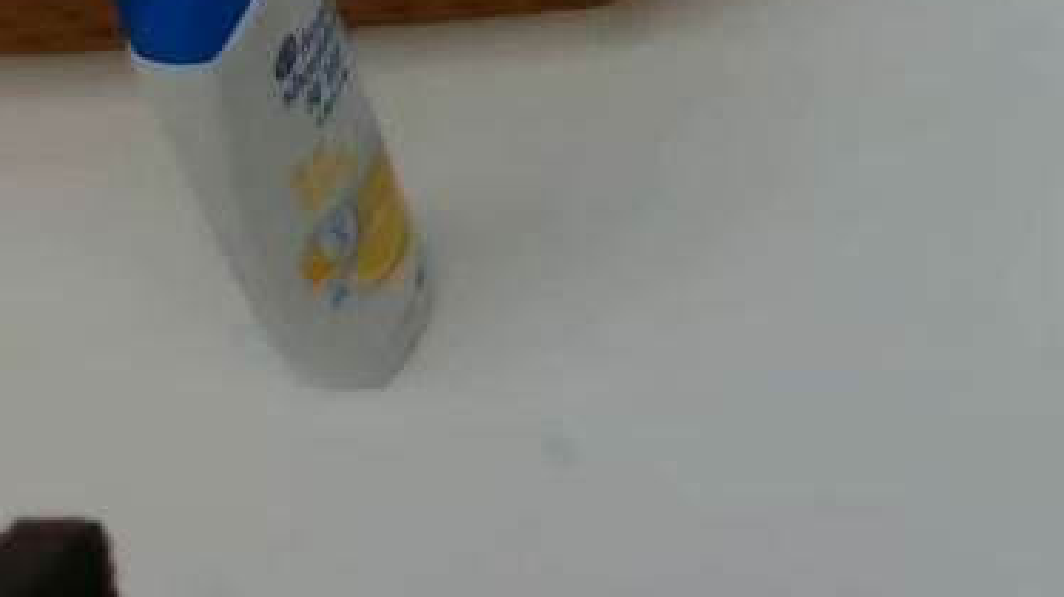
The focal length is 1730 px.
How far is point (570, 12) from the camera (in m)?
0.581
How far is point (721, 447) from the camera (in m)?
0.454
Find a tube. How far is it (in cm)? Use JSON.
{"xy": [271, 100], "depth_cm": 39.1}
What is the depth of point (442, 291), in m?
0.501
